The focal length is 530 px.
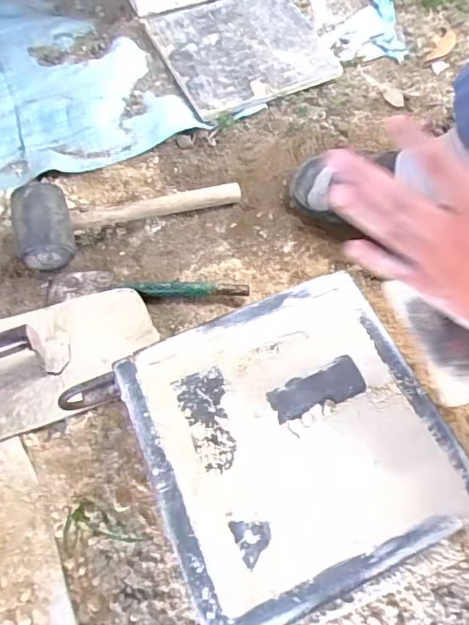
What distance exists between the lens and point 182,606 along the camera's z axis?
481 mm

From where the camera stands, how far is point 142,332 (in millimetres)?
607

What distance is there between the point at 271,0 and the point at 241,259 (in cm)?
50.8

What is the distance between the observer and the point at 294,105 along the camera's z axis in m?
0.802

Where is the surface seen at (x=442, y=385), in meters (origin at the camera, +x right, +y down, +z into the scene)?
(0.151, 0.053, 0.382)

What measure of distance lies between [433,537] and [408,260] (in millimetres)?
213

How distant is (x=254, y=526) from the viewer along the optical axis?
40.7 cm

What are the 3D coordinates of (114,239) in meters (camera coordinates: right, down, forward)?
(-0.158, -0.097, 0.696)

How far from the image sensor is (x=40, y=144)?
76.1cm

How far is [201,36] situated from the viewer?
83.1 centimetres

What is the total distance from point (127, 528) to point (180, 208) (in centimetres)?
38.9

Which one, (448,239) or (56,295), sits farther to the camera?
(56,295)

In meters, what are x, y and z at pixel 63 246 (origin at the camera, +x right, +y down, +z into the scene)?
(-0.204, -0.079, 0.630)

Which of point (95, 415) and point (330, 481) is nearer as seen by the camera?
point (330, 481)

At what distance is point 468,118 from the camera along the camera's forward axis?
1.807 ft

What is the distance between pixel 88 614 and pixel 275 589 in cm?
19.6

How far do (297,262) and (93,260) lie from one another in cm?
26.4

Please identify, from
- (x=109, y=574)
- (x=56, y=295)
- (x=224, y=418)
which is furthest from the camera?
(x=56, y=295)

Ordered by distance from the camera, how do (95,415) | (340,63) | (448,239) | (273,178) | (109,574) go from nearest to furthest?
1. (448,239)
2. (109,574)
3. (95,415)
4. (273,178)
5. (340,63)

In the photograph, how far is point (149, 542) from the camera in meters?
0.507

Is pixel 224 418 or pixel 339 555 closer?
pixel 339 555

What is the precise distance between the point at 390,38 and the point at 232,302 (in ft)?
1.935

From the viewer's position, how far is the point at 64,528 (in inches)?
20.08
